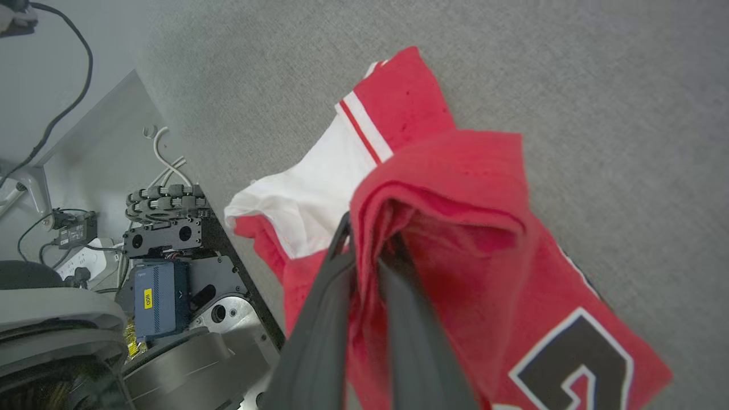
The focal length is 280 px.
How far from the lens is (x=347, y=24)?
21.5 cm

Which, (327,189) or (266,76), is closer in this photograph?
(327,189)

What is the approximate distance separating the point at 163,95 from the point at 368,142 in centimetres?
22.9

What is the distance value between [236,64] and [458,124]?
0.197 meters

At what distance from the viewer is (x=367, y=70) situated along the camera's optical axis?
0.665 ft

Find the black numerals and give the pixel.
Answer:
(576, 353)

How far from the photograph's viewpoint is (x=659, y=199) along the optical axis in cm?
14.3

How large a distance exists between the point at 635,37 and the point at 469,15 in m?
0.102

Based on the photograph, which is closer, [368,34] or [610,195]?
[610,195]

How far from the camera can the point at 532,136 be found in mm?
164

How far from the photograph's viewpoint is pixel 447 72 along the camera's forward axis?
185 millimetres

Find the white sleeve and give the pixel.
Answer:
(301,193)

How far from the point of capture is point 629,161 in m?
0.149

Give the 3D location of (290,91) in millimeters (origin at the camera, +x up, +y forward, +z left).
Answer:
(88, 222, 57)

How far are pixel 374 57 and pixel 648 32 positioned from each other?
17.3 centimetres

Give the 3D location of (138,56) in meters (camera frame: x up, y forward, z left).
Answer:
(0.158, 0.293, 0.242)

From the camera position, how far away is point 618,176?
0.490 feet

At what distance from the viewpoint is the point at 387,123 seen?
0.600ft

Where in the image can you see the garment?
[472,188]

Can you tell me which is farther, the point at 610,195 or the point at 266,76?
the point at 266,76
